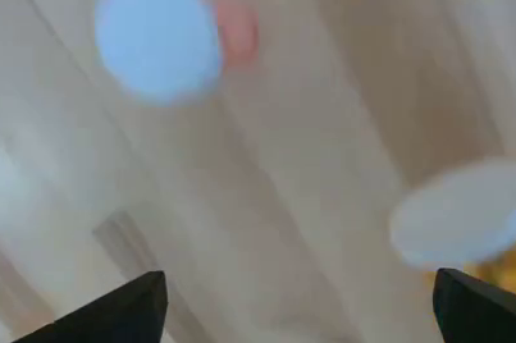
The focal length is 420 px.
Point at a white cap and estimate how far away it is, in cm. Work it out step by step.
Location: (465, 216)
Endpoints: (452, 172), (482, 261)
Size in pixels = √((482 - 452)² + (261 - 172)²) = 94 px
Physical size ≈ 3.2 cm
Distance from the camera = focal length × physical size / size in pixels = 420 × 3.2 / 94 = 14.3 cm
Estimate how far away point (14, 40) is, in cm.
15.5
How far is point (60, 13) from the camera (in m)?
0.15
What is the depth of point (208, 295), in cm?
19.1
